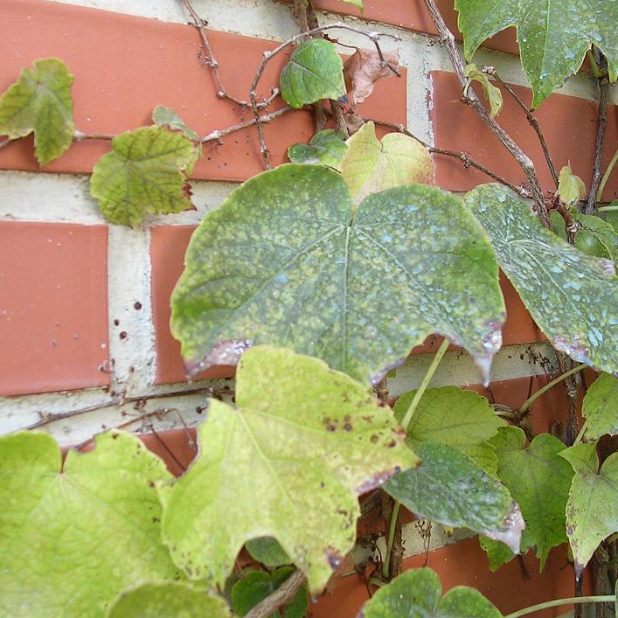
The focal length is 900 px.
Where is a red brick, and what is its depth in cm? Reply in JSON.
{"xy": [103, 74], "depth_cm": 37.8}
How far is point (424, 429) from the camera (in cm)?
45.2
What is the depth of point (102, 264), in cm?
37.7
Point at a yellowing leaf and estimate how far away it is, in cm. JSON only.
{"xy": [281, 468], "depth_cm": 33.1}
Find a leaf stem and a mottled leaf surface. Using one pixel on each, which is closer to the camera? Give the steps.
Leaf stem: pixel (561, 603), depth: about 46.0 cm
Mottled leaf surface: pixel (335, 274), depth: about 36.3 cm
Comparison: 36.3 < 46.0
Closer to the camera: mottled leaf surface
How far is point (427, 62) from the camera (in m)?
0.480
